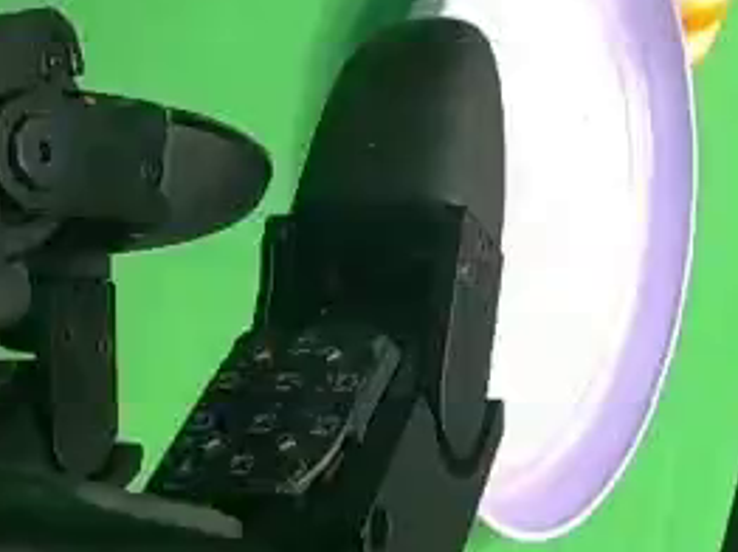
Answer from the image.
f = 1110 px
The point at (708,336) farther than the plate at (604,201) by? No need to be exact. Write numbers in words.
One hundred seven millimetres.
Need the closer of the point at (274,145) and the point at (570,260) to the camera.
The point at (274,145).
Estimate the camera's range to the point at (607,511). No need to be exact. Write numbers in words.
Three hundred seventy-two millimetres.
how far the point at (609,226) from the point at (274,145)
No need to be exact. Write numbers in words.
One hundred forty-four millimetres.
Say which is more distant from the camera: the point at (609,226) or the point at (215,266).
The point at (609,226).
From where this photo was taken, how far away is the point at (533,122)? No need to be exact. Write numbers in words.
Three hundred ten millimetres.
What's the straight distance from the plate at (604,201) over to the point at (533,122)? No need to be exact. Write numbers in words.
Forty-four millimetres.
